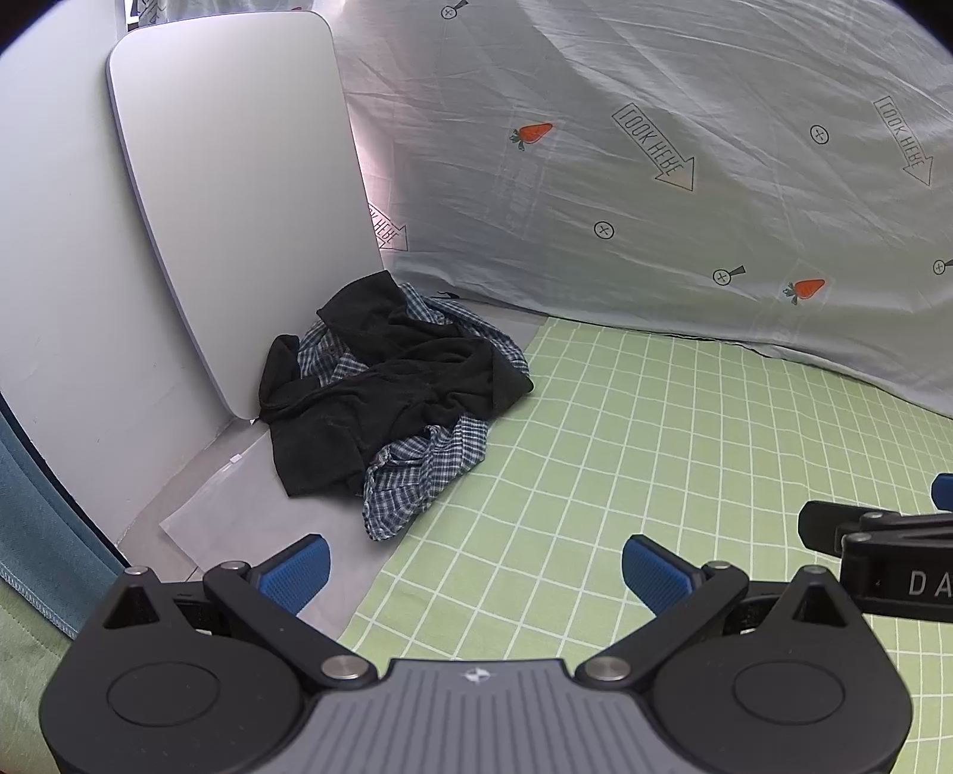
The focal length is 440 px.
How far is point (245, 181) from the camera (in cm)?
45.6
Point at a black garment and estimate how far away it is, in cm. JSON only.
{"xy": [380, 381], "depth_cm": 51.9}
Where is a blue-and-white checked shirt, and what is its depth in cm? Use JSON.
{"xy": [416, 476], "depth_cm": 44.9}
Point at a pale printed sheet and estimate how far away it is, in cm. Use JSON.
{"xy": [655, 178], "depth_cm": 50.4}
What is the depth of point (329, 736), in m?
0.045
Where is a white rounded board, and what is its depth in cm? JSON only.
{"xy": [237, 197], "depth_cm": 45.5}
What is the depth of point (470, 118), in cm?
56.4
